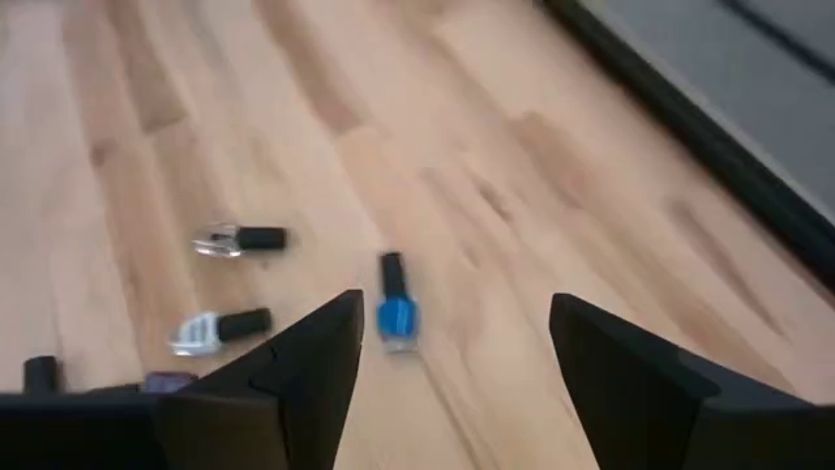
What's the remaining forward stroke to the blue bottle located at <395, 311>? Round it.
around 13 cm
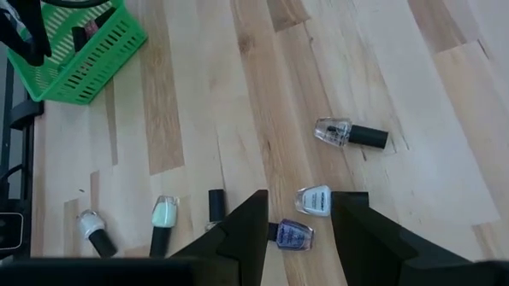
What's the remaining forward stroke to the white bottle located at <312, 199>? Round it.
around 11 cm
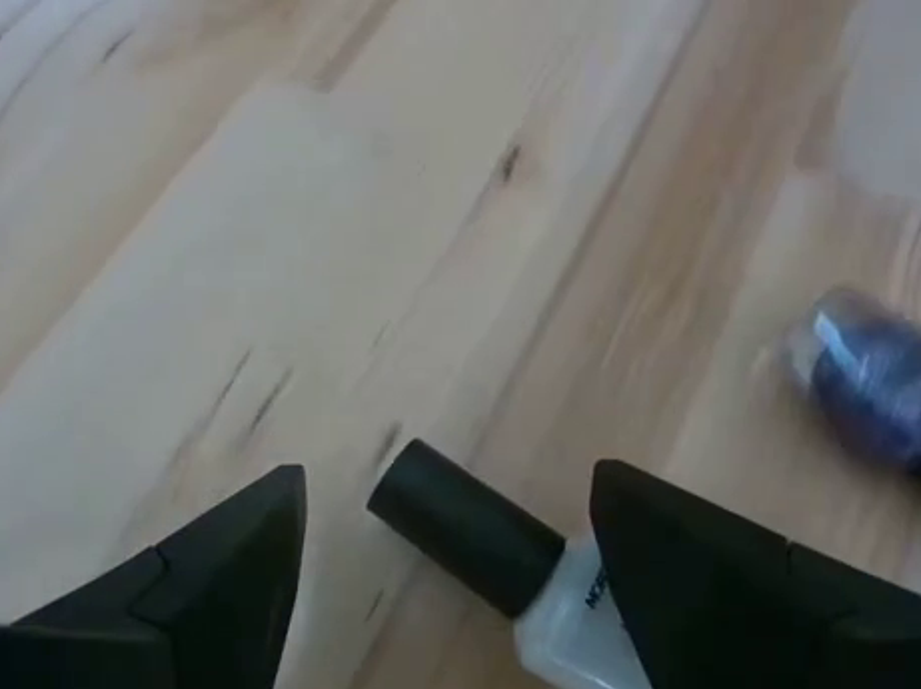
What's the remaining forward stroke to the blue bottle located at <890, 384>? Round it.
around 1 cm
